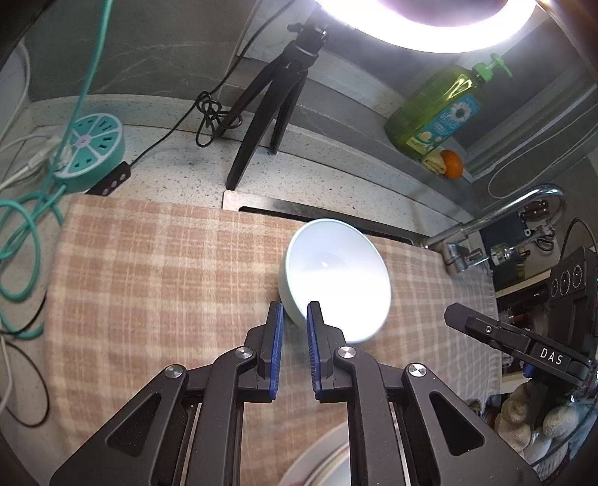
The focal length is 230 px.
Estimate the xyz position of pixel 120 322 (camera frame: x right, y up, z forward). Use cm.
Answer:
(-14.2, -6.1, 14.1)

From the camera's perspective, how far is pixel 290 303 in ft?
0.530

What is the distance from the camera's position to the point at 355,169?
39.3 centimetres

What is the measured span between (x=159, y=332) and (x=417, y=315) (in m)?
0.332

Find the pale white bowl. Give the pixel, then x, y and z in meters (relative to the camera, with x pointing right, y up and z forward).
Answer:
[336, 276], at (0.040, -0.028, 0.214)

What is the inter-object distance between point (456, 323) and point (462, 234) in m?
0.300

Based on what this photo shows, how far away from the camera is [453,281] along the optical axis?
1.290ft

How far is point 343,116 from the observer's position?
31.9 cm

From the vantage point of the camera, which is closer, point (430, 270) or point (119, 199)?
point (119, 199)

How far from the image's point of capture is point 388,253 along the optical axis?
12.37 inches

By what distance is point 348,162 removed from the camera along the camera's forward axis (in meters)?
0.375

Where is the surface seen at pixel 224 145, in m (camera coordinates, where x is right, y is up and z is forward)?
(-0.102, 0.146, 0.296)

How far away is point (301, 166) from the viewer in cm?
35.0

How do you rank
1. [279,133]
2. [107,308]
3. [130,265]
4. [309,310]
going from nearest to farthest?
[309,310] → [107,308] → [130,265] → [279,133]

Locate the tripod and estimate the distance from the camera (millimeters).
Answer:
[269,111], 201 millimeters

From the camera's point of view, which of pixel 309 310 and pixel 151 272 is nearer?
pixel 309 310

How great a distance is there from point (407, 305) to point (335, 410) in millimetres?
179

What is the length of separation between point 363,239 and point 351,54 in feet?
1.128

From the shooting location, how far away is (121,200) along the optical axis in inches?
6.77
